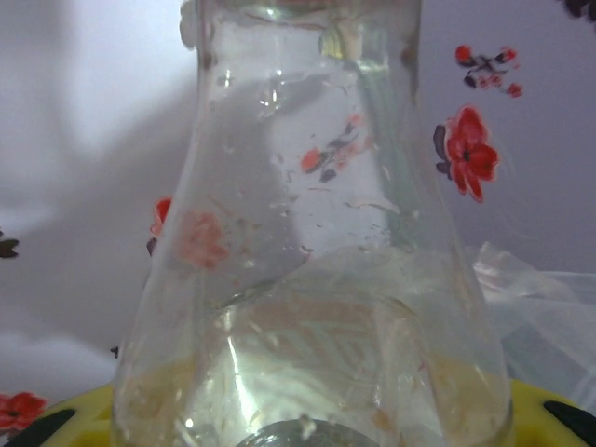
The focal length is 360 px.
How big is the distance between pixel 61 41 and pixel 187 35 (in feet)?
0.307

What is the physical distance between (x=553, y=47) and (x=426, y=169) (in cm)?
22.0

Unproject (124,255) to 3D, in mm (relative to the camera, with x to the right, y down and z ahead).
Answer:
(-196, 35, 402)

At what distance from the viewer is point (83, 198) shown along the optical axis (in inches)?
13.60

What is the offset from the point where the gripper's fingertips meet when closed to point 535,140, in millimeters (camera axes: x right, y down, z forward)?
(191, -105, 202)

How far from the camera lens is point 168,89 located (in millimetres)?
323

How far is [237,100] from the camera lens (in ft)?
0.836

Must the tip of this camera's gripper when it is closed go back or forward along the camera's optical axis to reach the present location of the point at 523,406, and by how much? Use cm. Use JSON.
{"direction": "back", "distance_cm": 3.2}

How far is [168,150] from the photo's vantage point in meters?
0.355

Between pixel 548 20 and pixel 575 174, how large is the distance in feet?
0.383

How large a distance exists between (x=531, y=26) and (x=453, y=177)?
0.656 ft

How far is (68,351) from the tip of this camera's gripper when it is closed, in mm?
471

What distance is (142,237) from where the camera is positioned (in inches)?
15.71

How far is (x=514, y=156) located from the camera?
1.070 ft

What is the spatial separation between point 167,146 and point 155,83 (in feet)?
0.199

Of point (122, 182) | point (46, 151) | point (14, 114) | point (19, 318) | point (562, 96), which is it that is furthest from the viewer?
point (19, 318)

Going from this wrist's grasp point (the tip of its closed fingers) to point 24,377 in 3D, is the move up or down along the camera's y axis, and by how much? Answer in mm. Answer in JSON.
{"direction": "down", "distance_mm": 150}

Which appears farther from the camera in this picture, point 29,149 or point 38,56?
point 29,149

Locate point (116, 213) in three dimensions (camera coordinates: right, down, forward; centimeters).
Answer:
(-18.8, -1.1, 36.9)

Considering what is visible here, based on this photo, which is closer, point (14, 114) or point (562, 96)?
point (562, 96)

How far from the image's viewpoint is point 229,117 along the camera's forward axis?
255 millimetres

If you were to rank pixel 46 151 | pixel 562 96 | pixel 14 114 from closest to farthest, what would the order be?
pixel 562 96 → pixel 14 114 → pixel 46 151

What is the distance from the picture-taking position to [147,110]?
0.326 m

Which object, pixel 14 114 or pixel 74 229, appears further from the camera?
pixel 74 229

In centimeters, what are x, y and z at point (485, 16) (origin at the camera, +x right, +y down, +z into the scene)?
(14.1, -15.9, 27.3)

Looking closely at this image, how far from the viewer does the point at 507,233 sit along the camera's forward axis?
0.394 metres

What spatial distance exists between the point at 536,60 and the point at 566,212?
0.435 feet
